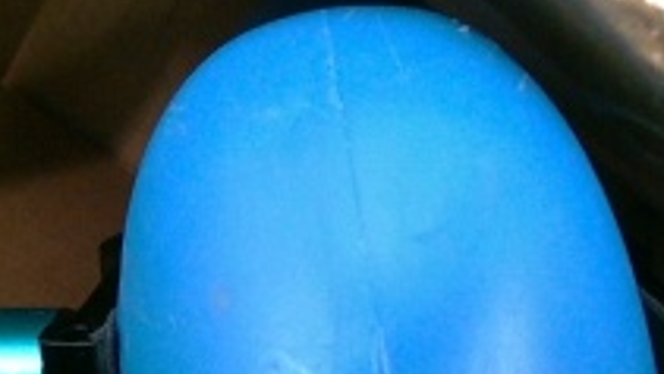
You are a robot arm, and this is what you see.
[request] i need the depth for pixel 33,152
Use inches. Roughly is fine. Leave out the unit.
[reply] 7
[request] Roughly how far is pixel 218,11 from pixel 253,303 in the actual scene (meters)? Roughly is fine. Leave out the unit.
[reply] 0.16
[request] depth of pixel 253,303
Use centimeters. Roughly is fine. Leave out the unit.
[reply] 7
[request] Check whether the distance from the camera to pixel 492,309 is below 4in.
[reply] Yes.
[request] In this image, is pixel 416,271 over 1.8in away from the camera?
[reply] Yes.
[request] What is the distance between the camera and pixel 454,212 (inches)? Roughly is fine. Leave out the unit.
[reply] 3
